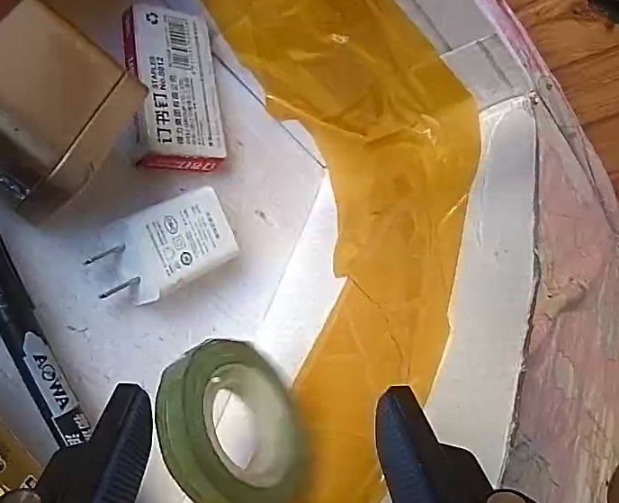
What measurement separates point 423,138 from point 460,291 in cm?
9.4

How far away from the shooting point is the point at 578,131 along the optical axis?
0.645 metres

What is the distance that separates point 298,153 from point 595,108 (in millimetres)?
525

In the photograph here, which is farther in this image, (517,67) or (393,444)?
(517,67)

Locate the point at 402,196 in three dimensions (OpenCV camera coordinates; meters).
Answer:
(0.040, -0.023, 0.232)

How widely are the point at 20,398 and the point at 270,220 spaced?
0.138m

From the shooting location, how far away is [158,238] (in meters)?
0.187

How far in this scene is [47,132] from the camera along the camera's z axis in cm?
13.8

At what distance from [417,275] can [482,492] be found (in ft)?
0.372

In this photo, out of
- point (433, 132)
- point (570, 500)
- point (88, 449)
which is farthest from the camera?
point (570, 500)

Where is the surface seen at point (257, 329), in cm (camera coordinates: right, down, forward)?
(-2.2, 3.4, 23.5)

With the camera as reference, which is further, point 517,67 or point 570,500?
point 570,500

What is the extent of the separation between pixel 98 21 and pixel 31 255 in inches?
4.12

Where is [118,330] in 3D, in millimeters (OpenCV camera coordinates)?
(-69, 29, 191)

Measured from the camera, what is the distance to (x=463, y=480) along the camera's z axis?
0.289 ft

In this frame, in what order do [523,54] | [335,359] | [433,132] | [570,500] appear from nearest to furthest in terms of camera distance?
[335,359] < [433,132] < [570,500] < [523,54]

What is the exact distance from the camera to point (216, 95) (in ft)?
0.747

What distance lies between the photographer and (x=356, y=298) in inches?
8.31

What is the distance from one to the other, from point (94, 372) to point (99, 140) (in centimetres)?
8.3

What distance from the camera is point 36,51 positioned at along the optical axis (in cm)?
13.8

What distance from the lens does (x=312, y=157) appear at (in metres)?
0.283

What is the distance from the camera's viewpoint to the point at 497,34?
0.646 ft

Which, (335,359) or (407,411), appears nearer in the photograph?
(407,411)
